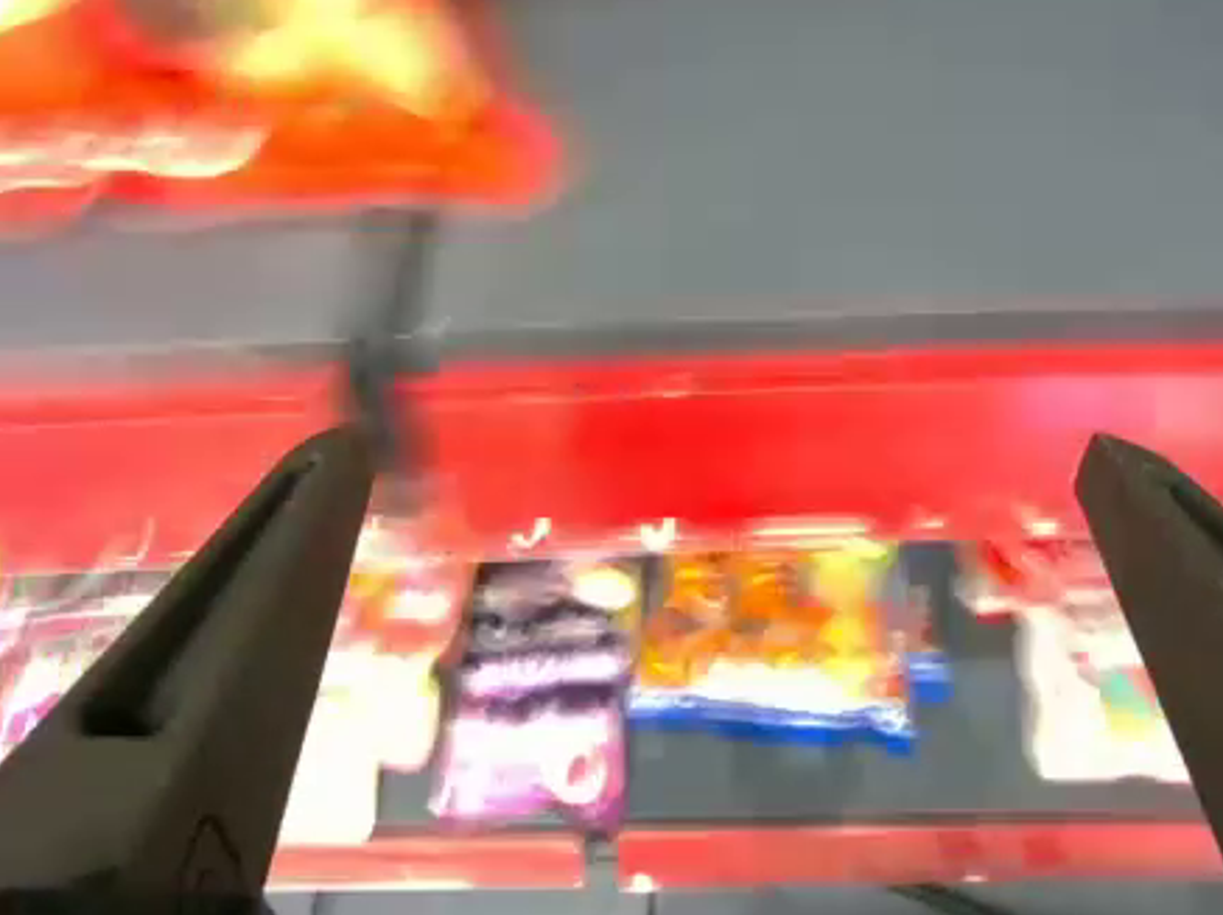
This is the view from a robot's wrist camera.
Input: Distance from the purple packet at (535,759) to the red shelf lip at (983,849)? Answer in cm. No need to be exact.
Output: 24 cm.
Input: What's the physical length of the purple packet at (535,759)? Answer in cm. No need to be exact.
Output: 10 cm.
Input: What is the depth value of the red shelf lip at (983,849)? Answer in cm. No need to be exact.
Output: 48 cm.
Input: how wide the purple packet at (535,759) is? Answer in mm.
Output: 56 mm.
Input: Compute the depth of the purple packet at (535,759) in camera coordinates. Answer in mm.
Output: 487 mm.
